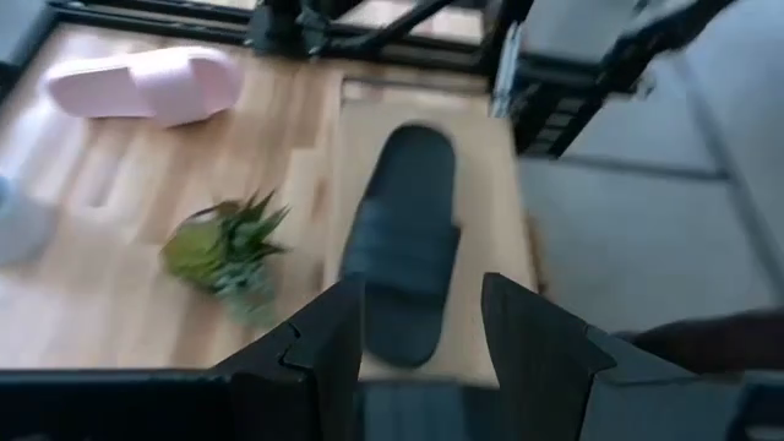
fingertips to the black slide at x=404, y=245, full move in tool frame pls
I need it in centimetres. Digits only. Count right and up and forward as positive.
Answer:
(-0.2, -7.4, 20.7)
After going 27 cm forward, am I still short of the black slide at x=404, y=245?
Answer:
No
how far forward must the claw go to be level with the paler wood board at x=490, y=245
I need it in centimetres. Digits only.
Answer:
27.4
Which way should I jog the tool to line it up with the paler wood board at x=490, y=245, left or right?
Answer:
right
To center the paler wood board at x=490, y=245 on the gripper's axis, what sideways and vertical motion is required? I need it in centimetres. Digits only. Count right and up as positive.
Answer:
(8.6, -10.3)
